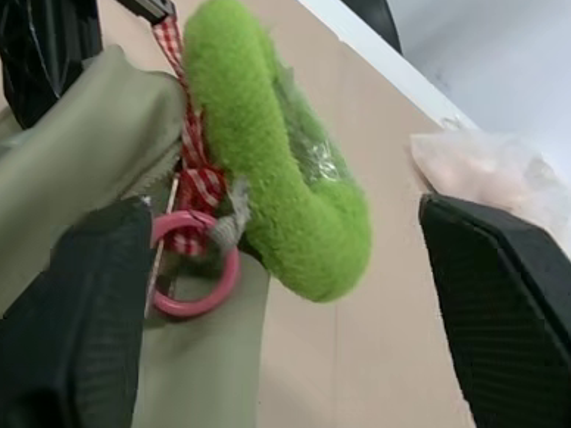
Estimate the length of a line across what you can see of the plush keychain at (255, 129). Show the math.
True span ≈ 7.3 cm
Edges: (191, 17), (348, 291)
Apparent span = √((348 - 191)² + (291 - 17)²) = 316 px
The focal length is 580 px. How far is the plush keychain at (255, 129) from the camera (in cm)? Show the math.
Depth = focal length × true span / apparent span = 580 × 7.3 / 316 = 13.4 cm
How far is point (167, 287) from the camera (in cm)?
12.3
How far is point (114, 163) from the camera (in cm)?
12.2
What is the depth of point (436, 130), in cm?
75.1
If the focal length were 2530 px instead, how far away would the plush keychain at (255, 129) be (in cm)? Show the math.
Depth = focal length × true span / apparent span = 2530 × 7.3 / 316 = 58.4 cm
